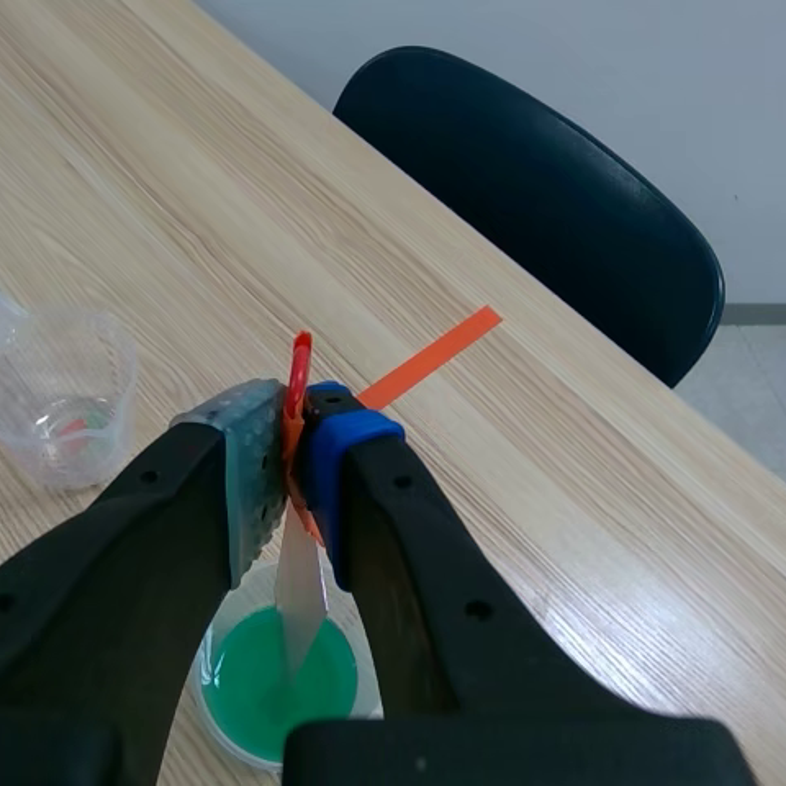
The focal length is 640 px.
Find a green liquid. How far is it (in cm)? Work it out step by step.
Location: (256, 704)
Opposite edges: (215, 721), (343, 635)
Size in the image = √((343 - 215)² + (721 - 635)²) = 154 px
Real size ≈ 8.1 cm
Distance from the camera = focal length × real size / size in the image = 640 × 8.1 / 154 = 33.7 cm
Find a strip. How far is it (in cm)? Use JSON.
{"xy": [478, 323], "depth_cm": 53.8}
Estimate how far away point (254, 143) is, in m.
0.62
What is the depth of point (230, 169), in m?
0.59
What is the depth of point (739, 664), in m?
0.42
